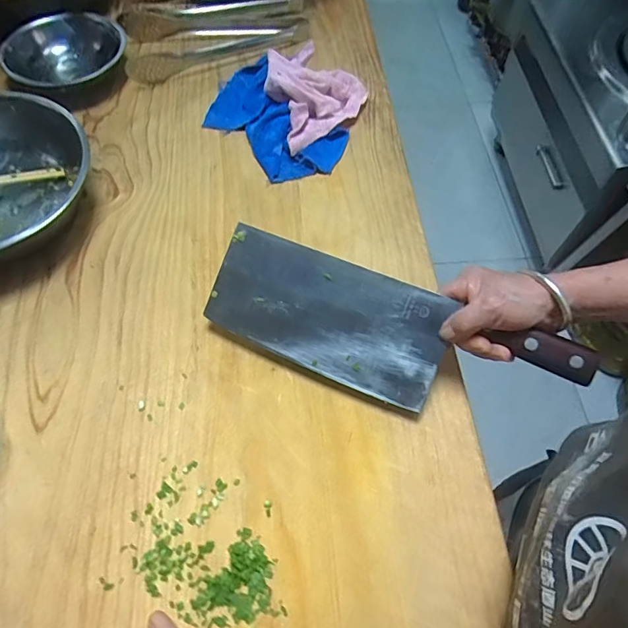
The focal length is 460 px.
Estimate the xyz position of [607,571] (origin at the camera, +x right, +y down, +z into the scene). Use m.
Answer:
(0.134, 0.117, 0.211)

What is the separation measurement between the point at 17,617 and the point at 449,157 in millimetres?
1813

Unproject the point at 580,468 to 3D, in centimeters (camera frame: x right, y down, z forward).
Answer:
(17.0, 9.9, 29.6)

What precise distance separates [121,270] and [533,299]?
42.1cm

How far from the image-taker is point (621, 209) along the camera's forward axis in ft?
3.694

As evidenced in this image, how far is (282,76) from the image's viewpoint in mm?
590

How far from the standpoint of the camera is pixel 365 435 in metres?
0.433

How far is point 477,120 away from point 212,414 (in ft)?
5.979

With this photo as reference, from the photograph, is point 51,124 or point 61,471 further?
point 51,124

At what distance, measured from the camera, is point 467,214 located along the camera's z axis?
1666 millimetres

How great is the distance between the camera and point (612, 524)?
0.245 m

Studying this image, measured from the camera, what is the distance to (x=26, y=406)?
43.9 cm

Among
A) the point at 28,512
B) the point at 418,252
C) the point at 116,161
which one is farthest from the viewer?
the point at 116,161

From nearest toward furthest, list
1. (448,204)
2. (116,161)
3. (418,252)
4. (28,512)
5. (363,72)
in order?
(28,512) → (418,252) → (116,161) → (363,72) → (448,204)

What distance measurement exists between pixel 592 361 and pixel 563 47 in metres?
1.213

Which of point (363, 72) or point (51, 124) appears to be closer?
point (51, 124)

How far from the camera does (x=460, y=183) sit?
1715 millimetres

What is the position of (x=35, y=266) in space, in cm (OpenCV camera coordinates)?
(-30.9, -5.3, 51.6)

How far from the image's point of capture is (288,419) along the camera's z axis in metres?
0.438

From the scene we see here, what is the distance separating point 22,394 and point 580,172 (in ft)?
4.322

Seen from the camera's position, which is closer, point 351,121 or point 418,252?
point 418,252

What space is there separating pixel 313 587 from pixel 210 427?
161 millimetres

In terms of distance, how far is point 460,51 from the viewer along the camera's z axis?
199.7 cm
